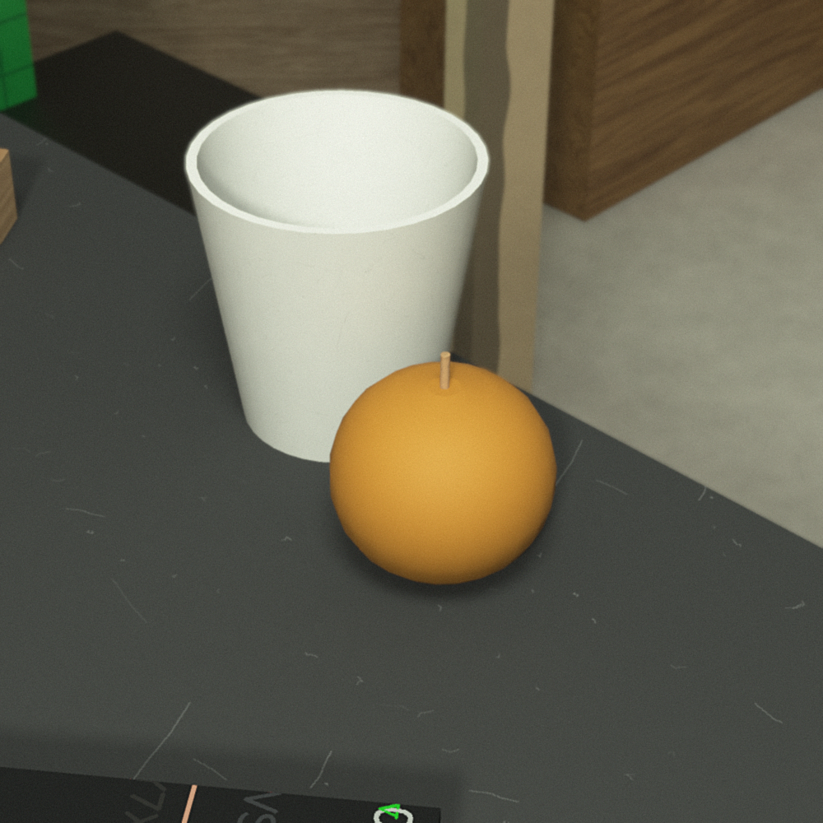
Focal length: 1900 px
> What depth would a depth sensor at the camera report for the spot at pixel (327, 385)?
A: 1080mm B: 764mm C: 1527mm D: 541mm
D: 541mm
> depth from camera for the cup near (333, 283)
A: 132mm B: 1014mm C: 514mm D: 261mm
C: 514mm
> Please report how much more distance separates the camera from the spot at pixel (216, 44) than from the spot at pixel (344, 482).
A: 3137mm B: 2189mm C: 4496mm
B: 2189mm
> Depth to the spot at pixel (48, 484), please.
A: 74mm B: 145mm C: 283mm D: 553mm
D: 553mm
